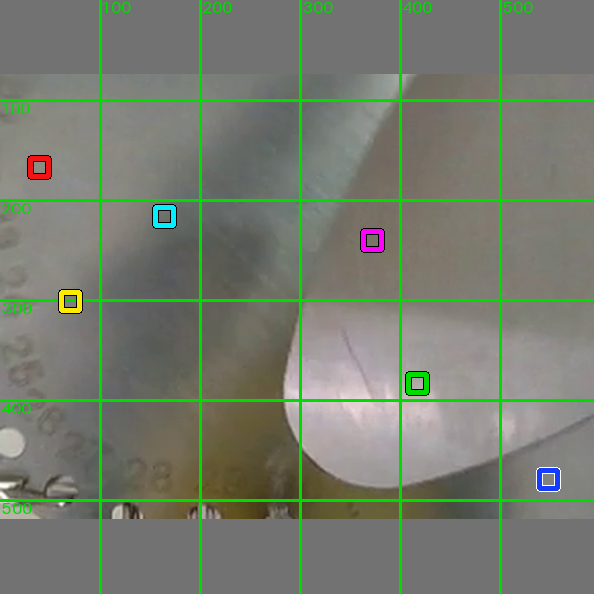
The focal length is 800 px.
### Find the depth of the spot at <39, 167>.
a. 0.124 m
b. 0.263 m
a. 0.124 m

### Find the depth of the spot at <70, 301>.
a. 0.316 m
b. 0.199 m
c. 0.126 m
c. 0.126 m

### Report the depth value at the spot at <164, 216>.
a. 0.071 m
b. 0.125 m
b. 0.125 m

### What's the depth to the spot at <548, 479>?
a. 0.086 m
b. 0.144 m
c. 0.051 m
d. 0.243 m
b. 0.144 m

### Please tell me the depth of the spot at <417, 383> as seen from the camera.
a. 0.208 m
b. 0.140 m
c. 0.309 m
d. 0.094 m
b. 0.140 m

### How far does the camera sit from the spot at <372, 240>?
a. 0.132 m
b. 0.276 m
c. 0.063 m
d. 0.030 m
a. 0.132 m

